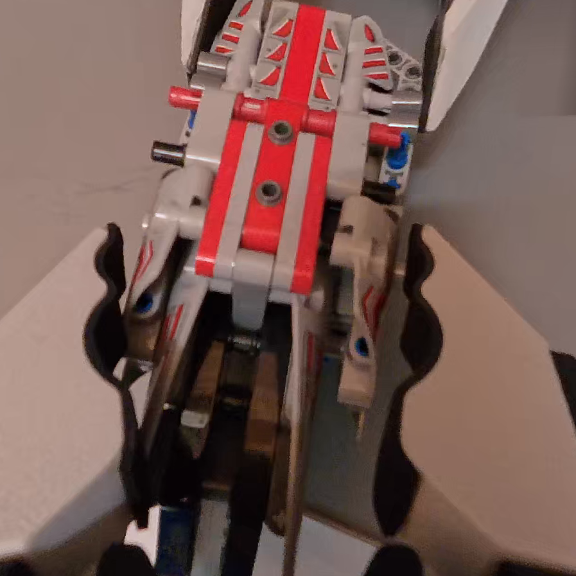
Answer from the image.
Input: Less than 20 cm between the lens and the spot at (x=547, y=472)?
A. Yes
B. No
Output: A
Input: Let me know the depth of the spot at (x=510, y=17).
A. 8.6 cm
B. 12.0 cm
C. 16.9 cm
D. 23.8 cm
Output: D
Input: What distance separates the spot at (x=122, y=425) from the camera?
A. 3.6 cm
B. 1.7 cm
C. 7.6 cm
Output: C
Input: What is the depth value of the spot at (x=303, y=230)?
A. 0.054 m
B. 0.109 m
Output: B
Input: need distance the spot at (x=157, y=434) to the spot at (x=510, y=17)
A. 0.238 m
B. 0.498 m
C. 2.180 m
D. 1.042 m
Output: A
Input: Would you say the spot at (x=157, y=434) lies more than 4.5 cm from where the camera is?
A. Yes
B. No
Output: A
